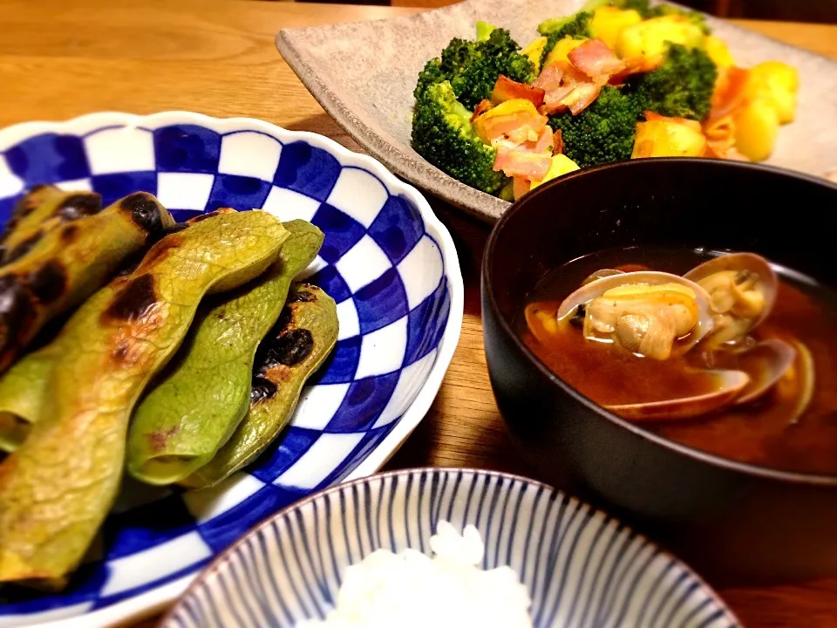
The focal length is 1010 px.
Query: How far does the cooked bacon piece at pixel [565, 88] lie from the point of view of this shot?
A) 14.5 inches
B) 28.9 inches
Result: A
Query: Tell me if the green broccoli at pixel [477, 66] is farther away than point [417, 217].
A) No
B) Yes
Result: B
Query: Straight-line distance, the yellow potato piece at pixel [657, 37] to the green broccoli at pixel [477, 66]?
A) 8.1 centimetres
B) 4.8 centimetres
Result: A
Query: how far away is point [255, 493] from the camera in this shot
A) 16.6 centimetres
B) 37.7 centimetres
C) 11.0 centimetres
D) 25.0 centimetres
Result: D
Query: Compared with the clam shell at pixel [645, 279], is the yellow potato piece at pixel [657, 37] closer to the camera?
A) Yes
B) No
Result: B
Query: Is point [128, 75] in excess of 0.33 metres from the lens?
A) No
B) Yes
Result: B
